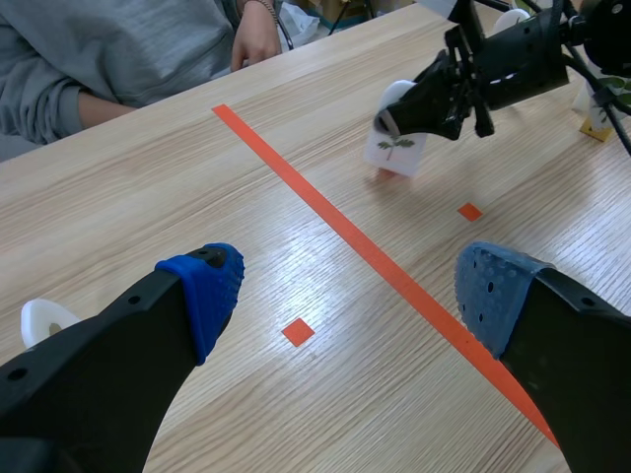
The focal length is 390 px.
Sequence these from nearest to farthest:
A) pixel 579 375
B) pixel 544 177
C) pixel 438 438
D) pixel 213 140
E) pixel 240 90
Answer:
pixel 579 375 < pixel 438 438 < pixel 544 177 < pixel 213 140 < pixel 240 90

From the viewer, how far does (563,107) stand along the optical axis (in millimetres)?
508

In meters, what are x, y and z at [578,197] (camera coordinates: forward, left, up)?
(0.410, -0.277, 0.051)

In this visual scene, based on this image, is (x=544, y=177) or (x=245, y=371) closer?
(x=245, y=371)

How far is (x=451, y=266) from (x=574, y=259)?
0.390 ft

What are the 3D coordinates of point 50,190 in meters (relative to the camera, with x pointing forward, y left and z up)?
(0.428, 0.300, 0.061)

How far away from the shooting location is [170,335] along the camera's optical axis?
9.1 cm

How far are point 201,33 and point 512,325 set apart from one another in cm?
73.7

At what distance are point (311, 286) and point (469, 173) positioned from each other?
22.9 cm

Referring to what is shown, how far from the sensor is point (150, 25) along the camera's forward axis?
62.9 cm

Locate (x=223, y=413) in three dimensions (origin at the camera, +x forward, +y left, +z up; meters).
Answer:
(0.285, 0.071, -0.125)

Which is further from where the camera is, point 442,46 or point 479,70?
point 442,46

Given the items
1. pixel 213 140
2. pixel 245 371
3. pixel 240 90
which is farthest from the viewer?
pixel 240 90

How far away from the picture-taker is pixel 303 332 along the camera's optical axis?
323 mm

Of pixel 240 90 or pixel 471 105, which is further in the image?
pixel 240 90

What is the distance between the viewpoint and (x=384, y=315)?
0.331 m

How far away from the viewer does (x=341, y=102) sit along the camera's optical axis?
1.710 ft

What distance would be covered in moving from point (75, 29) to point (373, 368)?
0.672 m

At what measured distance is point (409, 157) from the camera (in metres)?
0.403

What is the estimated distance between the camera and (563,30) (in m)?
0.277

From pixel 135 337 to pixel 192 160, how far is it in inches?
16.13

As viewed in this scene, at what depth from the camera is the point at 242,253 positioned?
37.2cm

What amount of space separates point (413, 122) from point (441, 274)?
141mm
